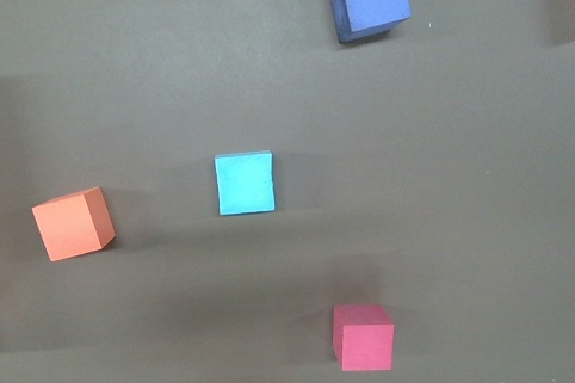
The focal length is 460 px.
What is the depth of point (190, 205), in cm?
54.9
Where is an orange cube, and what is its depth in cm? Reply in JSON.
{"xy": [74, 222], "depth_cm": 49.3}
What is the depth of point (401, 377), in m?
0.612
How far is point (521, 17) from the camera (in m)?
0.498
